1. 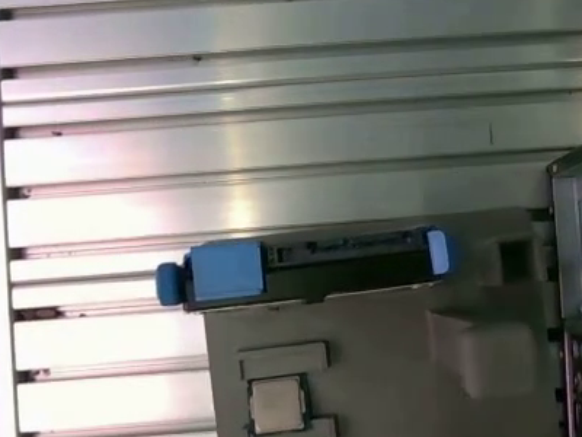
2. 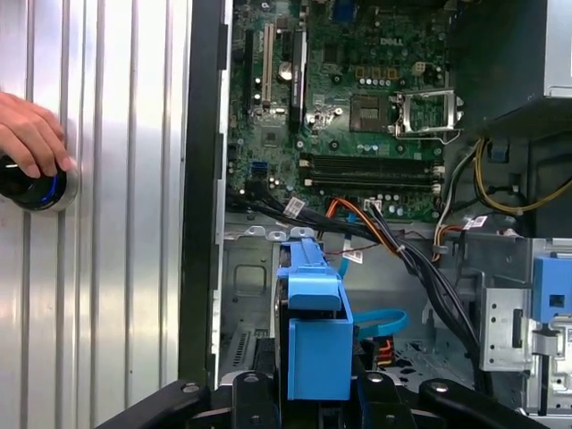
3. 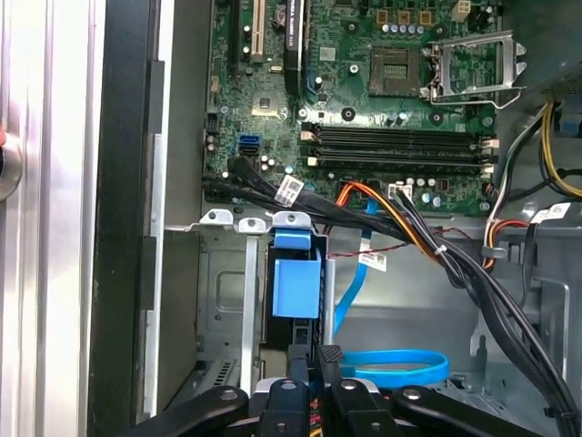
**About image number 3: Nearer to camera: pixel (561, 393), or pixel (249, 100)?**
pixel (561, 393)

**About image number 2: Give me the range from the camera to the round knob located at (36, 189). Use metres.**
0.364

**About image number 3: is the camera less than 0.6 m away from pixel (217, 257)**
Yes

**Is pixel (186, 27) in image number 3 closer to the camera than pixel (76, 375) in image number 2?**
Yes

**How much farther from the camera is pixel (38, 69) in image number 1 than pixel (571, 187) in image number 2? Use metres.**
0.064

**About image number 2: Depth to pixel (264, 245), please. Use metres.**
0.411

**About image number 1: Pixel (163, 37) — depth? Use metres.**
0.403

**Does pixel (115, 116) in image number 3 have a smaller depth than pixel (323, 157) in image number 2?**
Yes

